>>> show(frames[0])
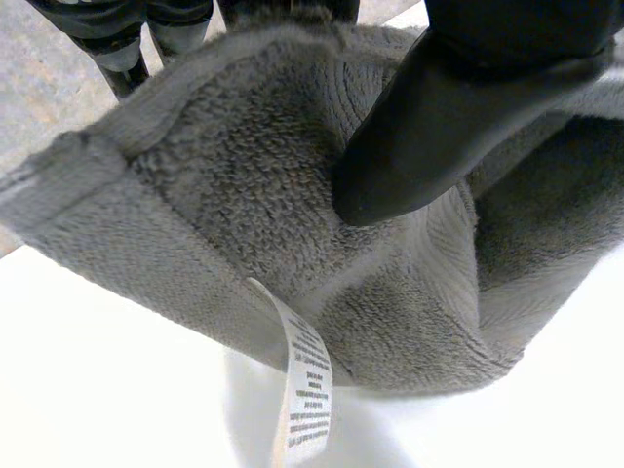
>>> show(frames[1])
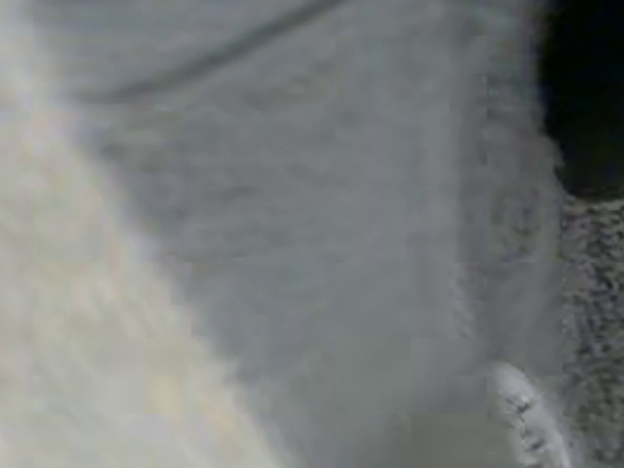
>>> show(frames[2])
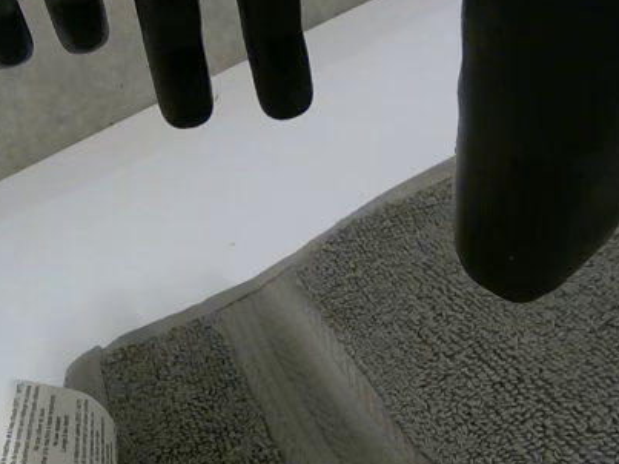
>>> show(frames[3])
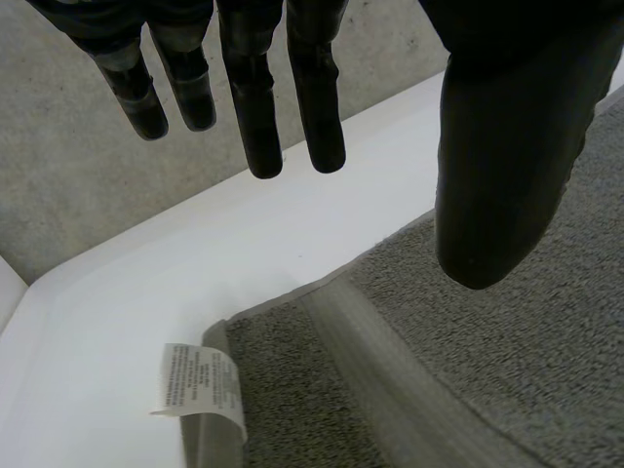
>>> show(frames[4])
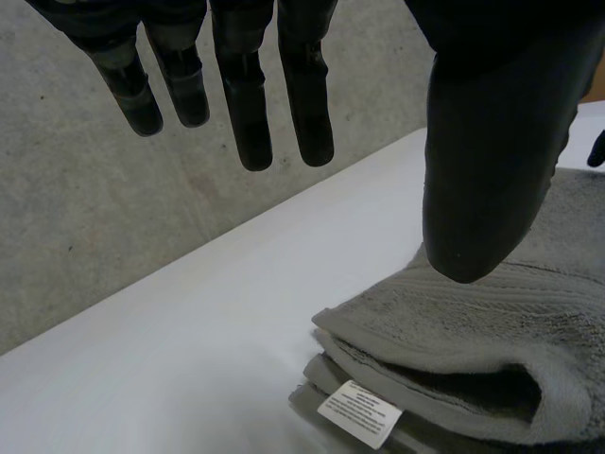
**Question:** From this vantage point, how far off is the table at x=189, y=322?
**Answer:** About 0.443m

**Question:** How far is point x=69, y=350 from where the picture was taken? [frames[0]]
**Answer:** About 0.335m

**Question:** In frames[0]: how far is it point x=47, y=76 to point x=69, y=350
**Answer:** About 0.437m

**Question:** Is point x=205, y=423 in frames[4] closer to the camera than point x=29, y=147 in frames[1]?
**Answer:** Yes

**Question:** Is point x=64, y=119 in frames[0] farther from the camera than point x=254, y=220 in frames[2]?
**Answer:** Yes

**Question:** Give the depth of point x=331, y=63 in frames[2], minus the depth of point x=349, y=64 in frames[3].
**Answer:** -0.116m

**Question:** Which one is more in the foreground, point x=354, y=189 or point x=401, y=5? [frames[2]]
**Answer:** Point x=354, y=189

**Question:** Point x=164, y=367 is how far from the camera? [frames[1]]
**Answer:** About 0.619m

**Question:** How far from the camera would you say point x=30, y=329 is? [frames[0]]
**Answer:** About 0.384m

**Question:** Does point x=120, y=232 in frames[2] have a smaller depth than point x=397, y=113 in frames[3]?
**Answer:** Yes

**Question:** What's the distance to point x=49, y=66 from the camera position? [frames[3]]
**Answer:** About 0.521m

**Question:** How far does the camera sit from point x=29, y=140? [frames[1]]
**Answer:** About 0.609m

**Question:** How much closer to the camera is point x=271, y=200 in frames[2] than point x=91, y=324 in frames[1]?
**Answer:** 0.236m

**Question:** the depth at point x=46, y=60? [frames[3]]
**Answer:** About 0.518m

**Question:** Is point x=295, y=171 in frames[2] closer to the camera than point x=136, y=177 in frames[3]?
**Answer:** Yes

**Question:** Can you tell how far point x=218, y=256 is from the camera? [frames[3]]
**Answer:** About 0.403m

